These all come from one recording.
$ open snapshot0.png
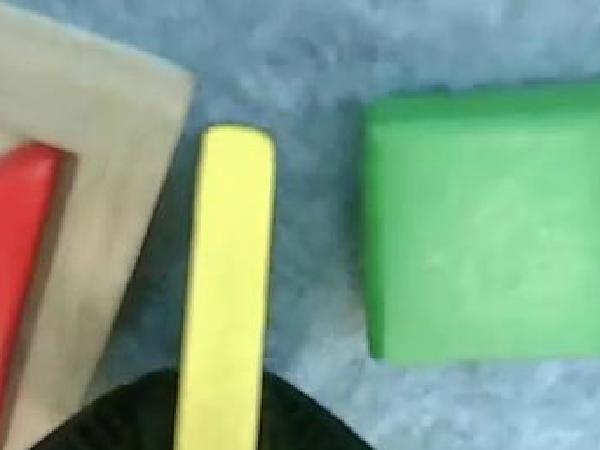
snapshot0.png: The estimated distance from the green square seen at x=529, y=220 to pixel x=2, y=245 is 6.3cm.
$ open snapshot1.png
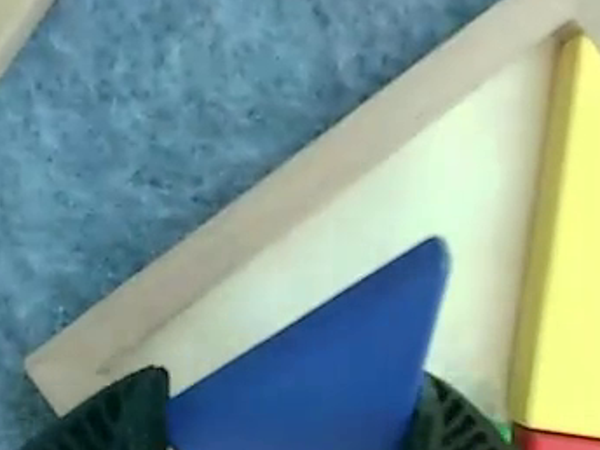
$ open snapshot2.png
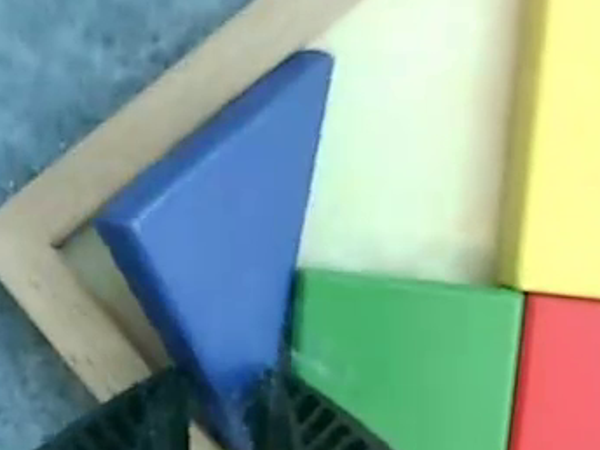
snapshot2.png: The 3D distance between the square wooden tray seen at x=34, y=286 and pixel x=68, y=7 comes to 4.8cm.
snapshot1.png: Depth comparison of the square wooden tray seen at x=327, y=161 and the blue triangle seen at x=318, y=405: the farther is the square wooden tray.
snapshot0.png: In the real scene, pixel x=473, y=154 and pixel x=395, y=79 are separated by 1.3cm, point to point.
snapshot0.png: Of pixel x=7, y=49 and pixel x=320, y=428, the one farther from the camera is pixel x=320, y=428.
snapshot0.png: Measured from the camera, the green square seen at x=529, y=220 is 9.2cm away.
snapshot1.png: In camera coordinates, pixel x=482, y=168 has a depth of 15.1cm.
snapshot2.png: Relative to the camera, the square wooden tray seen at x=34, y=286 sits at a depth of 12.3cm.
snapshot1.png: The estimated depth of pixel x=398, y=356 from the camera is 11.0cm.
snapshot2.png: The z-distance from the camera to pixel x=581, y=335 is 13.0cm.
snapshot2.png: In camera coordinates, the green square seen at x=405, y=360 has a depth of 12.7cm.
